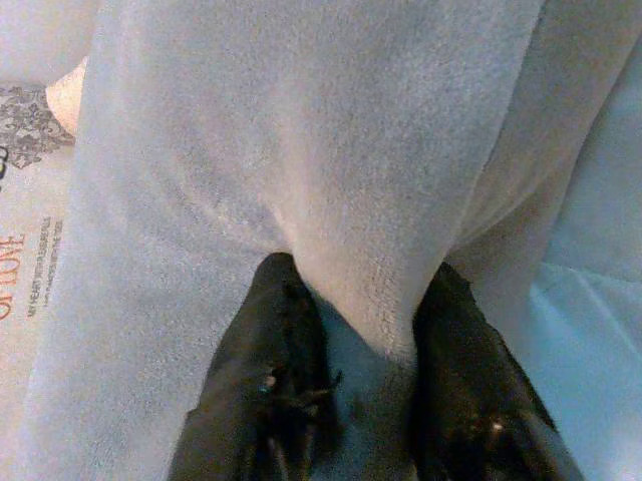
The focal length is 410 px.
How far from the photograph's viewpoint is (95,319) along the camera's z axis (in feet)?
0.403

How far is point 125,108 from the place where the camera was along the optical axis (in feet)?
0.400

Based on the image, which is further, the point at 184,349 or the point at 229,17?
the point at 184,349

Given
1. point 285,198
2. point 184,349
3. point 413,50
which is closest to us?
point 413,50

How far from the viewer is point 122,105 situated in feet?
0.405

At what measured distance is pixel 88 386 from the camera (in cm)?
11.7

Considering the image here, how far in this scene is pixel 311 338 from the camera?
0.218 feet

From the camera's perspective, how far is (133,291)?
11.7 centimetres

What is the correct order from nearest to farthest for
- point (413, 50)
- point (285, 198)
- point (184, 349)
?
point (413, 50) → point (285, 198) → point (184, 349)

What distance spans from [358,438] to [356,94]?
0.055 m

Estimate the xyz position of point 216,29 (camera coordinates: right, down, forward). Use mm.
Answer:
(-21, -42, 81)

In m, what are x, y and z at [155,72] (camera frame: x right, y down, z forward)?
(-0.041, -0.041, 0.101)

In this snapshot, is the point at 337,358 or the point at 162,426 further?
the point at 162,426

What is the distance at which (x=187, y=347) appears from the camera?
0.106 metres

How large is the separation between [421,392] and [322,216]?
0.032m

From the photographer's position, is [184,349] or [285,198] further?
[184,349]

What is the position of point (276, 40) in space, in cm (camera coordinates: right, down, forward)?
(-0.7, -3.4, 6.9)

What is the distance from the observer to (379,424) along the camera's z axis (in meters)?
0.068

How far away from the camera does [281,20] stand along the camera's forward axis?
6.7 centimetres

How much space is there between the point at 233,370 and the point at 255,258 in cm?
3.8

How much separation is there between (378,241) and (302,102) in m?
0.026

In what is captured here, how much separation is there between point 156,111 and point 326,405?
85 millimetres
